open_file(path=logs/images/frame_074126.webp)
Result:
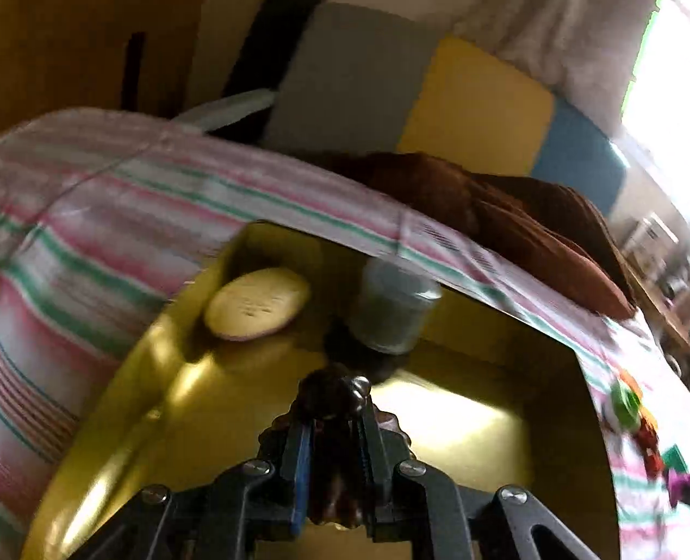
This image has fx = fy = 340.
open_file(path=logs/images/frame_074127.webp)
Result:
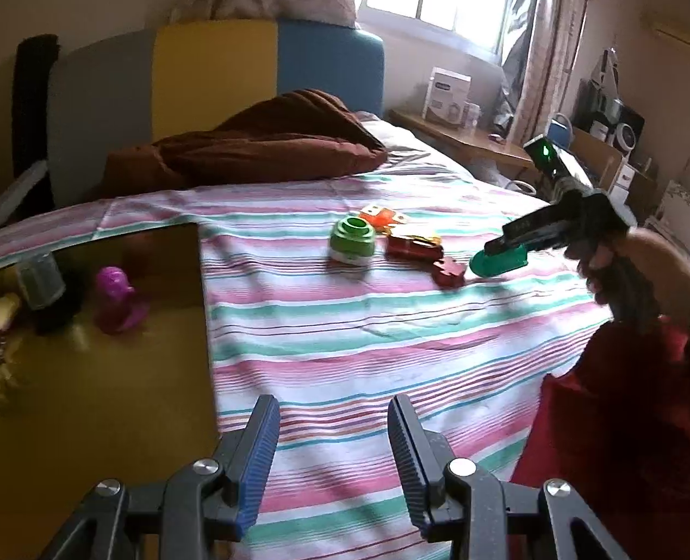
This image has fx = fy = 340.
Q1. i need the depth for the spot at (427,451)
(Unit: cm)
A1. 8.2

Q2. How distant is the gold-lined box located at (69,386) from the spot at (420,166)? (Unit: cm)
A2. 72.9

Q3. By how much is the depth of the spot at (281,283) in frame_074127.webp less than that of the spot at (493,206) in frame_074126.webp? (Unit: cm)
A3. 14.2

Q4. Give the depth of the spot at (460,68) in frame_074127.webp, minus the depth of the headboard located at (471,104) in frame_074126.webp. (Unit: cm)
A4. 55.3

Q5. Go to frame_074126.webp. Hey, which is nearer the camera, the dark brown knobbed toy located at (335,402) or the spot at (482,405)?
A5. dark brown knobbed toy located at (335,402)

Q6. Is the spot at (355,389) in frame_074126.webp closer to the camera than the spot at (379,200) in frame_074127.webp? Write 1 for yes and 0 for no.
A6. 1

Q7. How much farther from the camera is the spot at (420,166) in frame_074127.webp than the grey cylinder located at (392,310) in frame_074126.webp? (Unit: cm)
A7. 52.2

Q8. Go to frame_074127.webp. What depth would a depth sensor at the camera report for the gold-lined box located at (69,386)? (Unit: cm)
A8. 18.7

